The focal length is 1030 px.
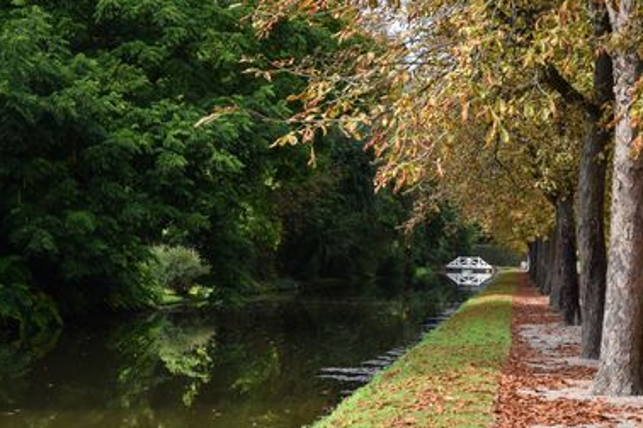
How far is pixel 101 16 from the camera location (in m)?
26.3

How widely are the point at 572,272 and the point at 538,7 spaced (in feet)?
50.8

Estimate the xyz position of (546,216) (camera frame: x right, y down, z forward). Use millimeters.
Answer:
(7360, 93, 34384)

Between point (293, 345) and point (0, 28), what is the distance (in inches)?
416

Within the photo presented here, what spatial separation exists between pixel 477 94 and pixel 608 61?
26.6ft

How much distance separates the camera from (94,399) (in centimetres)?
1500

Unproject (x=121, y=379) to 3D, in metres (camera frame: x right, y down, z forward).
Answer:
(-3.38, 2.80, 17.27)

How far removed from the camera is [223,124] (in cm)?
2448

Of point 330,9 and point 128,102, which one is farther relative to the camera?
point 128,102

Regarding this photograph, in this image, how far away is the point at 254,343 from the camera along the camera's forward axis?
25.0 meters

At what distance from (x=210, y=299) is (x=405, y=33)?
1818cm

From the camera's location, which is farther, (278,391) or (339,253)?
(339,253)

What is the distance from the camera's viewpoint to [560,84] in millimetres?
15788

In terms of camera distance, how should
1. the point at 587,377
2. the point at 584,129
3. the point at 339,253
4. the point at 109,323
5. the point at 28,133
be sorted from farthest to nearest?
the point at 339,253, the point at 109,323, the point at 28,133, the point at 584,129, the point at 587,377

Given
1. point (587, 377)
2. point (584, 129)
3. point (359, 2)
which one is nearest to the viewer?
point (359, 2)

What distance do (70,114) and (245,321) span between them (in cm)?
1150

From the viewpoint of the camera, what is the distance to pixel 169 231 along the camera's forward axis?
28.6 m

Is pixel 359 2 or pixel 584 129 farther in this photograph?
pixel 584 129

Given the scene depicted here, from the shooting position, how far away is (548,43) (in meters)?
9.72

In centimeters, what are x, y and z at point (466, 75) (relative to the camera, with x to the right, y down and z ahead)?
(127, -122, 923)

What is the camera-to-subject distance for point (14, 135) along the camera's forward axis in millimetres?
24163

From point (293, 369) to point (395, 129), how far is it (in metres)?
10.0

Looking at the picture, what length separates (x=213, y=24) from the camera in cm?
2745
